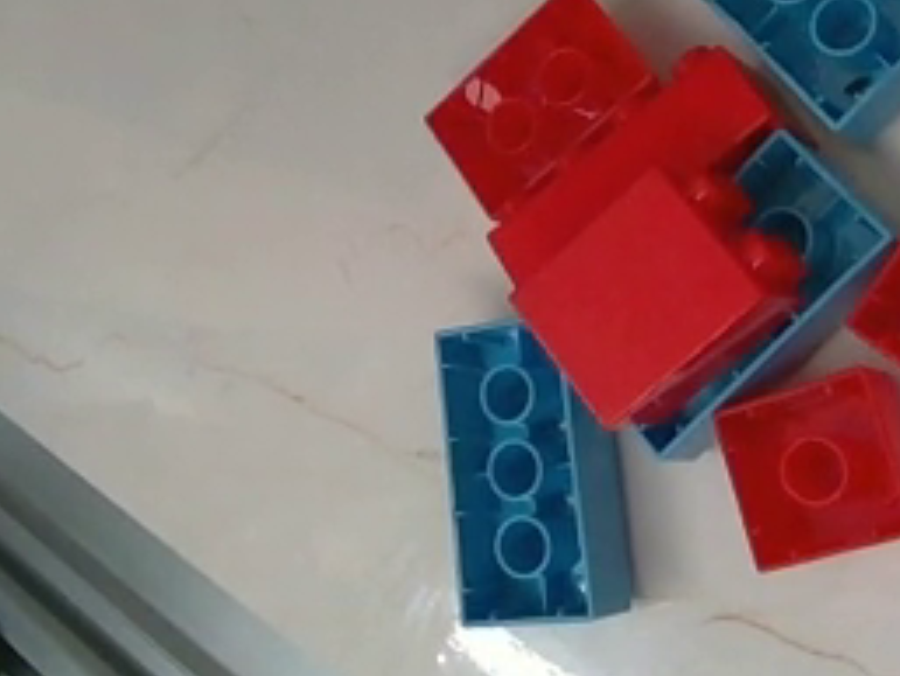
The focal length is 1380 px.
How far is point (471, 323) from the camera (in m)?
0.300
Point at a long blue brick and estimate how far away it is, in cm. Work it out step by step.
Location: (534, 467)
Endpoints: (450, 479), (621, 466)
Span in pixels = √((621 - 450)² + (479 - 466)²) = 171 px
Real span ≈ 3.7 cm
Depth = focal length · real span / span in pixels = 1380 · 3.7 / 171 = 29.9 cm
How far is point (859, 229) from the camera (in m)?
0.263
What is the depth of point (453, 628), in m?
0.318
